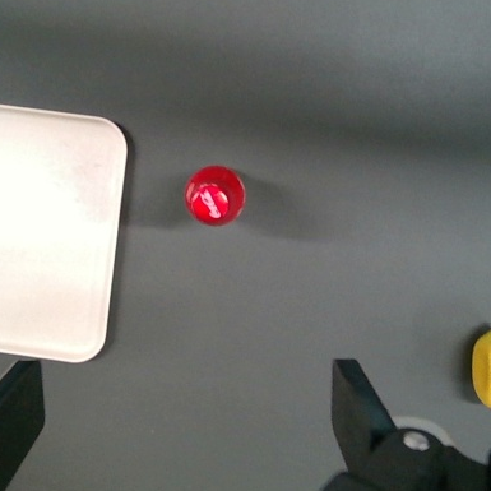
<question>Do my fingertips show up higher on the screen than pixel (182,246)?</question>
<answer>no</answer>
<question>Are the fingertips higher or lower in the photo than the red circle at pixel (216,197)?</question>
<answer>lower</answer>
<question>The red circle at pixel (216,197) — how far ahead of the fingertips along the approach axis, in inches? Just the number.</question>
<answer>7.8</answer>
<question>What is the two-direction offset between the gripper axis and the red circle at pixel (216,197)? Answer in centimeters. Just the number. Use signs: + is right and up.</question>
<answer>(1.1, 3.1)</answer>
